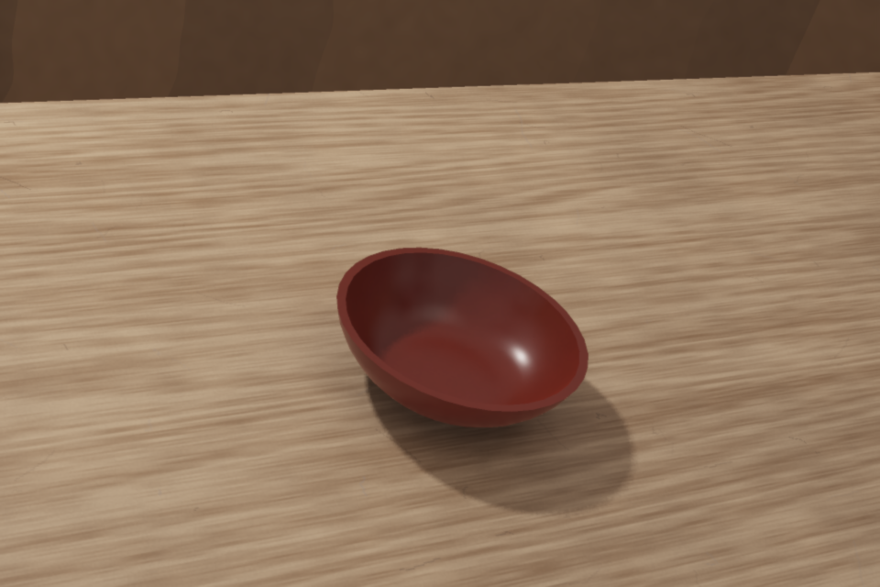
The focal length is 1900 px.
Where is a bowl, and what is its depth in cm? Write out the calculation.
Location: (459, 337)
Endpoints: (337, 305), (585, 375)
Size in pixels = √((585 - 337)² + (375 - 305)²) = 258 px
True size ≈ 8.2 cm
Depth = focal length × true size / size in pixels = 1900 × 8.2 / 258 = 60.4 cm
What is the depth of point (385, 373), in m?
0.58
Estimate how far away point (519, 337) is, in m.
0.64
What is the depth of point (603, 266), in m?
0.71
